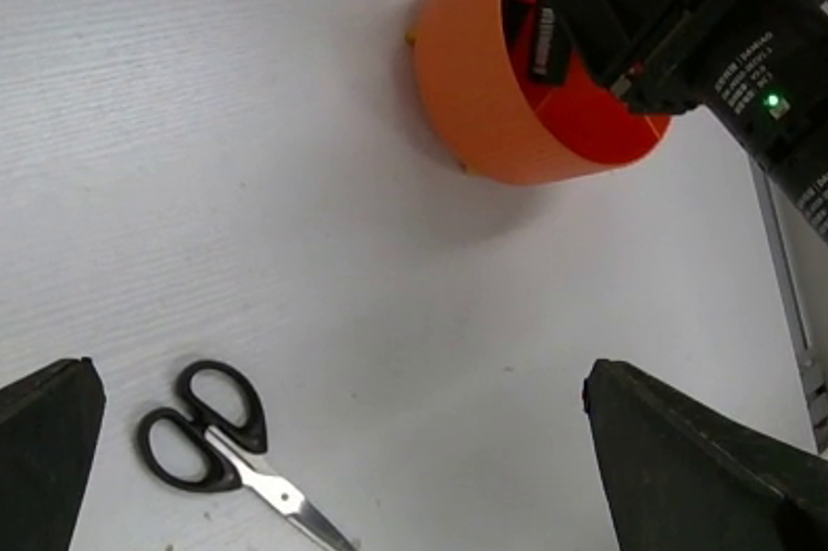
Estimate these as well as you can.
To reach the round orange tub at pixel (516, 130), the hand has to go right.
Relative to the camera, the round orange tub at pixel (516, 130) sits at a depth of 43.8 cm.
